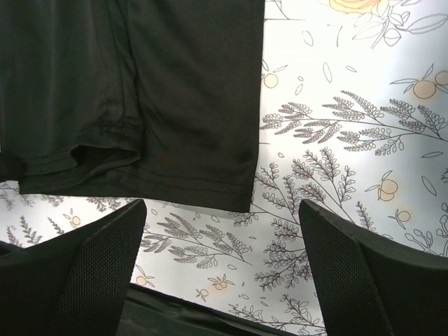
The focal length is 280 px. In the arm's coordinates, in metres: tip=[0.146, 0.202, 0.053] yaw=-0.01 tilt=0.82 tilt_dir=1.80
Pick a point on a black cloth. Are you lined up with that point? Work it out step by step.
Black cloth: pixel (129, 97)
Going straight down, the gripper lands at: (236, 194)
Offset right in the image ~ -0.073 m
Offset up in the image ~ 0.066 m
Image right, in the arm's axes = (cos(yaw), sin(yaw)) = (cos(-0.01), sin(-0.01)) = (1.000, -0.010)
Image up, in the arm's axes = (-sin(yaw), cos(yaw)) = (0.010, 1.000)
Move = offset right * image right + offset up * image up = -0.073 * (1.000, -0.010) + 0.066 * (0.010, 1.000) = (-0.072, 0.067) m
New position = tip + move = (0.146, 0.202) + (-0.072, 0.067) = (0.074, 0.269) m
Distance to move = sqrt((-0.072)**2 + 0.067**2) = 0.098 m
Lined up (within 0.02 m)? 0.098 >= 0.02, so no
